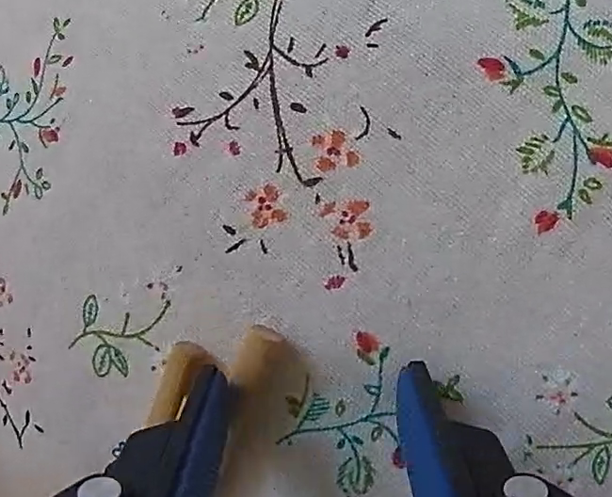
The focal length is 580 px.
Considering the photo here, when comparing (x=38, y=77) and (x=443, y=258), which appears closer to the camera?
(x=443, y=258)

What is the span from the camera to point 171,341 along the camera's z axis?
0.141 meters

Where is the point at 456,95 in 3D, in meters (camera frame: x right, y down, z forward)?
(0.032, -0.033, 0.119)

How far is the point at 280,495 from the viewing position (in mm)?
133

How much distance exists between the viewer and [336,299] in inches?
5.04

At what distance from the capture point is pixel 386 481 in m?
0.125

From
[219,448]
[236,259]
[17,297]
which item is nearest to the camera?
[219,448]

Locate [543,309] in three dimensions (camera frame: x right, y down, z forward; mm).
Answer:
(50, 13, 114)

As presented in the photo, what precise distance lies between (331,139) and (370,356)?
0.159 feet

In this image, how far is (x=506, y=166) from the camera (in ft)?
0.382

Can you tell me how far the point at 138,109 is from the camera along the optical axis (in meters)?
0.142

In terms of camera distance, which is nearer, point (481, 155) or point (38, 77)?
point (481, 155)

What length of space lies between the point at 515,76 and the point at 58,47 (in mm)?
124

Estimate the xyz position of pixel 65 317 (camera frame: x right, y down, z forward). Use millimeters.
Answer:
(-67, 19, 151)

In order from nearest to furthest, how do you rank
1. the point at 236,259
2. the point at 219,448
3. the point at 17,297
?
the point at 219,448
the point at 236,259
the point at 17,297

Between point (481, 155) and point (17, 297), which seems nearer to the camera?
point (481, 155)

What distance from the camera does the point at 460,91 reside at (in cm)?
11.9

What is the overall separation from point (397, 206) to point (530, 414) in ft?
0.177

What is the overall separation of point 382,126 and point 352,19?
2.6 centimetres

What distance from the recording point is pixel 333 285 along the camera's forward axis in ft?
0.420

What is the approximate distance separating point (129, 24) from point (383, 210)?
0.085 m

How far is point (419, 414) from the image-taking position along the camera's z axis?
0.103 m

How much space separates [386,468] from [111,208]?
0.308ft
